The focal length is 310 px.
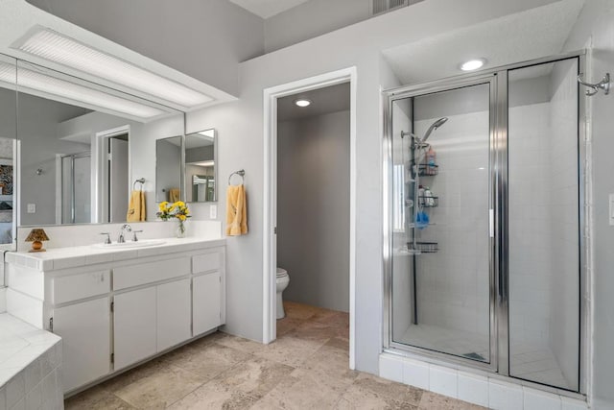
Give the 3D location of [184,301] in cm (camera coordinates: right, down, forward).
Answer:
(-98, 78, 250)

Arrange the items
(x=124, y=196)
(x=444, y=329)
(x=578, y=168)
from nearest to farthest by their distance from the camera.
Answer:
(x=578, y=168)
(x=444, y=329)
(x=124, y=196)

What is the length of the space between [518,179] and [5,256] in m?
3.27

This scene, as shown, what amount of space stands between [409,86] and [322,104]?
1277 millimetres

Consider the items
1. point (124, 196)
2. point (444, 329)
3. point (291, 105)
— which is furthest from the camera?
point (291, 105)

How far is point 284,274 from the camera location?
331 cm

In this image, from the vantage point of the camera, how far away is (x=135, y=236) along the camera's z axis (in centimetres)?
258

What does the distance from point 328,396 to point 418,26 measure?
2409 mm

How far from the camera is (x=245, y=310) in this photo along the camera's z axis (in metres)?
2.77

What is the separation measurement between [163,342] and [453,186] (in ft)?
7.89

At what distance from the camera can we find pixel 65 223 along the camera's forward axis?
227 centimetres

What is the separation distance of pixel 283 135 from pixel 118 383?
299cm

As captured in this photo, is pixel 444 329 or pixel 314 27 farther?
pixel 314 27

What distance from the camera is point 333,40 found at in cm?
233

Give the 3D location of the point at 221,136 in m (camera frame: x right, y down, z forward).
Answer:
(-0.81, -0.64, 2.93)

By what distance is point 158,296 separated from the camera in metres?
2.30

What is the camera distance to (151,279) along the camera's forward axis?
2256 mm

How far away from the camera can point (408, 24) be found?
2.05 m

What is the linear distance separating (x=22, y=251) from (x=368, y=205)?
231 cm

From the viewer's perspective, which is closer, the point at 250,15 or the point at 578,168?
the point at 578,168

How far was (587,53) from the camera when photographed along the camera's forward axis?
1662 millimetres

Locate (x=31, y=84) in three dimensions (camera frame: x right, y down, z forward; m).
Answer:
(-1.88, -0.82, 2.12)

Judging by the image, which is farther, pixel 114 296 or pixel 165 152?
pixel 165 152
